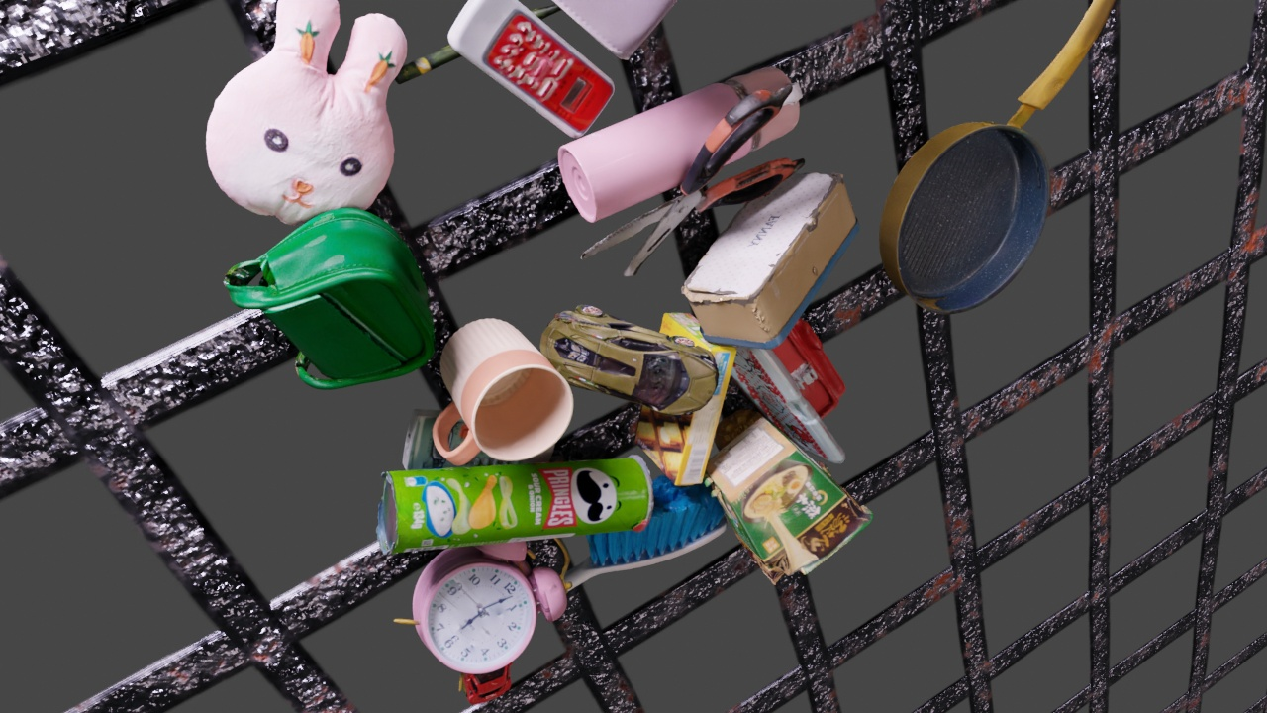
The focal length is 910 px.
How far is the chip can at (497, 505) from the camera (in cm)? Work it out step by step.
Edges: (377, 515), (652, 489)
True size parallel to the image plane ≈ 24.3 cm
Size in the image = √((652 − 377)² + (515 − 489)²) = 276 px
Distance = focal length × true size / size in the image = 910 × 24.3 / 276 = 80.1 cm
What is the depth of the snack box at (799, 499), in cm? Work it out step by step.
Edges: (728, 441), (829, 556)
True size parallel to the image plane ≈ 14.5 cm
Size in the image = √((829 − 728)² + (556 − 441)²) = 153 px
Distance = focal length × true size / size in the image = 910 × 14.5 / 153 = 86.2 cm
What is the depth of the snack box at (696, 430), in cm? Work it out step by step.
Edges: (698, 322), (663, 474)
True size parallel to the image plane ≈ 14.4 cm
Size in the image = √((698 − 663)² + (474 − 322)²) = 156 px
Distance = focal length × true size / size in the image = 910 × 14.4 / 156 = 84.0 cm
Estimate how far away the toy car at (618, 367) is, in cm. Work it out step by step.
Edges: (542, 332), (713, 394)
True size parallel to the image plane ≈ 15.7 cm
Size in the image = √((713 − 542)² + (394 − 332)²) = 182 px
Distance = focal length × true size / size in the image = 910 × 15.7 / 182 = 78.5 cm
